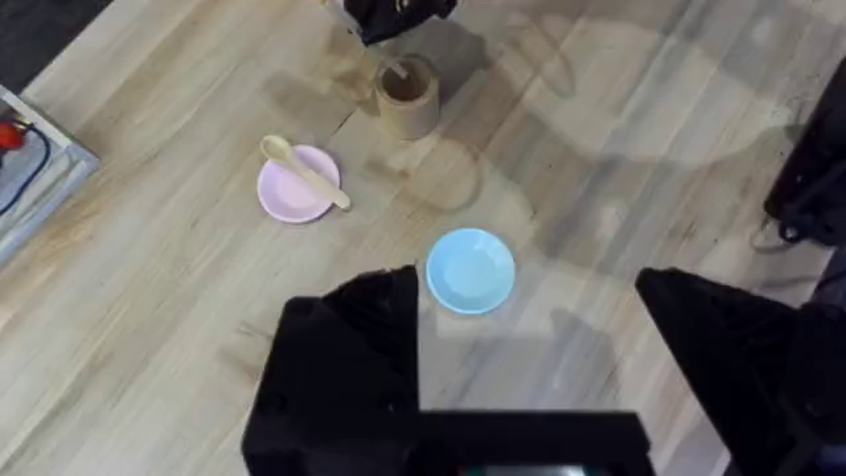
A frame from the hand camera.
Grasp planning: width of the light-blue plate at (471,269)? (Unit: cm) approximately 7.9 centimeters
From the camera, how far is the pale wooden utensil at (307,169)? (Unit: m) approximately 0.459 meters
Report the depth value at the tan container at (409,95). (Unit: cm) approximately 47.2 centimeters
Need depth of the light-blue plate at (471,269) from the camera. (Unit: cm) approximately 43.7 centimeters
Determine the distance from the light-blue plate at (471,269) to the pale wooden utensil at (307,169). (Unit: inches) approximately 7.1 inches
